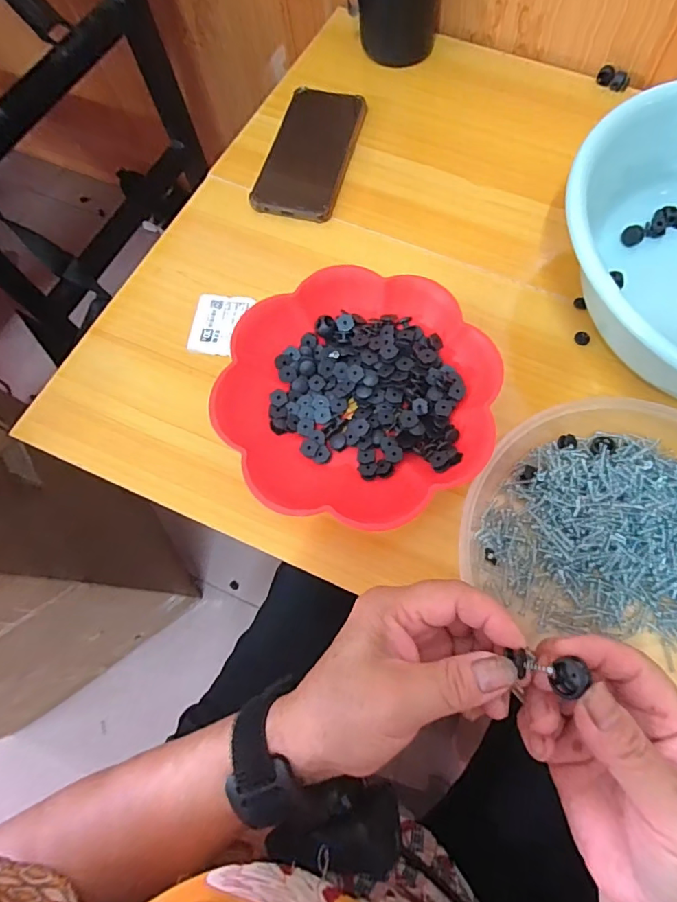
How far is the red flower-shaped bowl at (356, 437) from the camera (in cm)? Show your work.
Edge pixels: (208, 399), (497, 397)
Actual size ≈ 21.9 cm
Apparent size = √((497 - 208)² + (399 - 397)²) = 289 px
Focal length ≈ 490 px
Distance = focal length · actual size / apparent size = 490 · 21.9 / 289 = 37.1 cm
